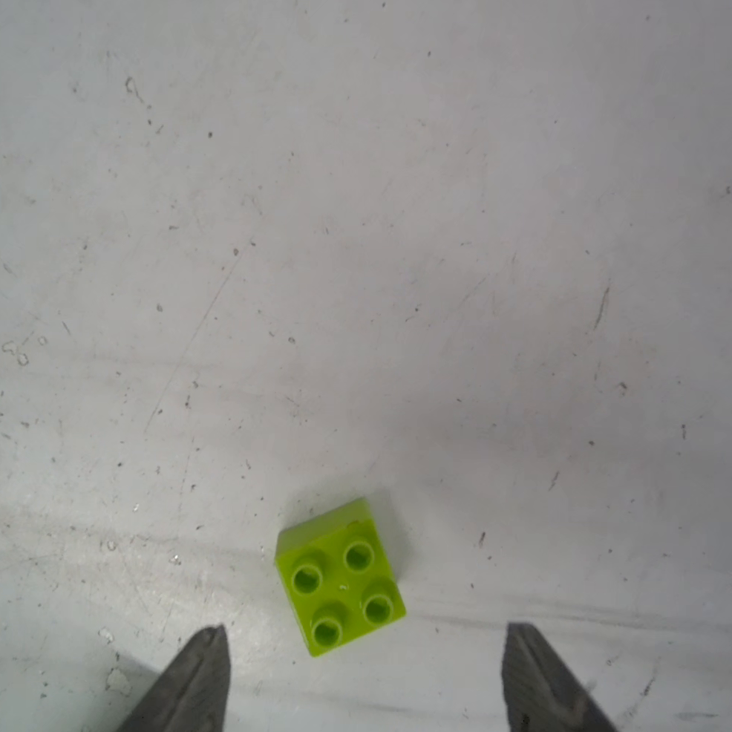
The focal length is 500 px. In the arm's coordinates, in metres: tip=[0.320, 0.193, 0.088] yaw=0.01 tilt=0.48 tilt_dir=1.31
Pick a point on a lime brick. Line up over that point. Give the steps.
Lime brick: at (339, 582)
Where the gripper would land: (345, 557)
Gap right in the image: about -0.002 m
Gap up in the image: about -0.007 m
Image right, in the arm's axes = (cos(yaw), sin(yaw)) = (cos(0.01), sin(0.01)) = (1.000, 0.010)
Image up, in the arm's axes = (-sin(yaw), cos(yaw)) = (-0.010, 1.000)
Move = gap right * image right + gap up * image up = -0.002 * (1.000, 0.010) + (-0.007) * (-0.010, 1.000) = (-0.002, -0.007) m
Goal = tip + move = (0.320, 0.193) + (-0.002, -0.007) = (0.318, 0.186) m
Distance to move = sqrt((-0.002)^2 + (-0.007)^2) = 0.007 m
Lined up before the move (within 0.02 m)? 0.007 < 0.02, so yes
